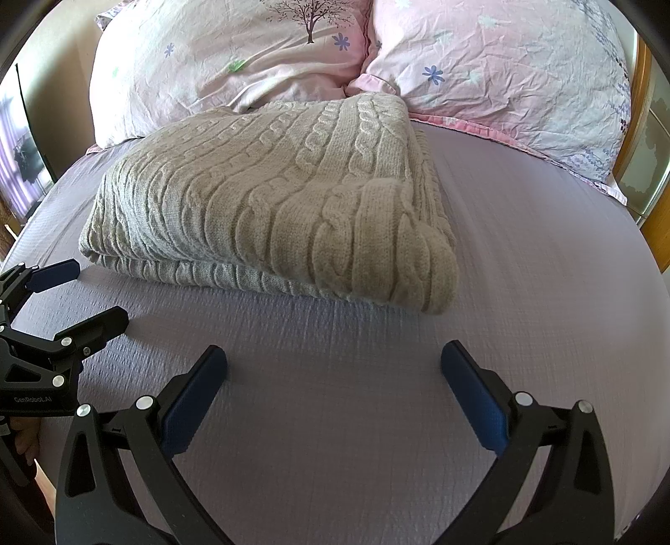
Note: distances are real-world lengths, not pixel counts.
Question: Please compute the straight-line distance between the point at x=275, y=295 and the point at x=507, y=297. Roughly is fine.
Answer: 0.13 metres

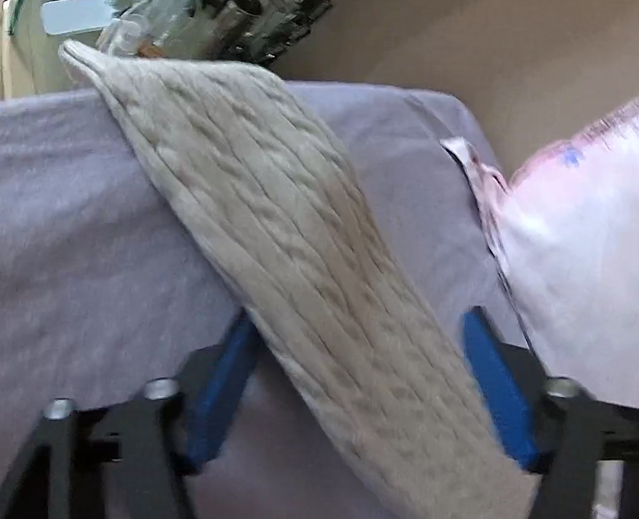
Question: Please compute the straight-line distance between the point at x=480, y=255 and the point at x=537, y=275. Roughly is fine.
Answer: 0.05 metres

